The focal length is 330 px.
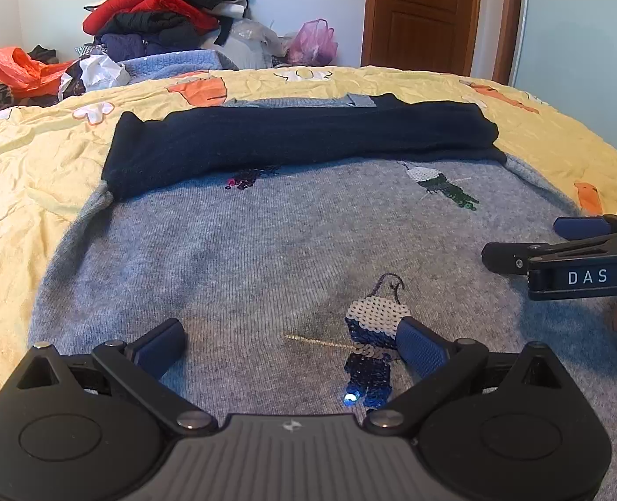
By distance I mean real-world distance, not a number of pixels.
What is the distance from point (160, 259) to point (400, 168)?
200 mm

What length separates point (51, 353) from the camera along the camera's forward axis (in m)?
0.073

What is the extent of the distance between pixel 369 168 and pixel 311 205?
75mm

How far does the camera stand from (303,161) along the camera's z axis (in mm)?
254

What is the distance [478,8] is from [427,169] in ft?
8.512

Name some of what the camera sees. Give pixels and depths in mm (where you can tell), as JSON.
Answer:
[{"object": "brown wooden door", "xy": [423, 9], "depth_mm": 1775}, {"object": "orange plastic bag", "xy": [1, 71]}, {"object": "pink bag", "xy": [315, 42], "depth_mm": 1679}]

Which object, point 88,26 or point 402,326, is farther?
point 88,26

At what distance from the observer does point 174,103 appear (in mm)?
385

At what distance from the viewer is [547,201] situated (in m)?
0.244

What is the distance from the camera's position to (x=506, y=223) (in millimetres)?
214

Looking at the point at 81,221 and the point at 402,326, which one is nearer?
the point at 402,326

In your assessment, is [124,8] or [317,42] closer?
[124,8]

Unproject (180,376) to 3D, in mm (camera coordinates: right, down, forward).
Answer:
(-52, 53, 122)

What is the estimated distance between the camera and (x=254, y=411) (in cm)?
11.4

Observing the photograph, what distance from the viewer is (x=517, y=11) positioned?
886mm

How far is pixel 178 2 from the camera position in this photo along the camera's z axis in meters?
1.147

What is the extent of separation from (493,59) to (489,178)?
239.1cm

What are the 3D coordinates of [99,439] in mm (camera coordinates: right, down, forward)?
(-39, 37, 45)
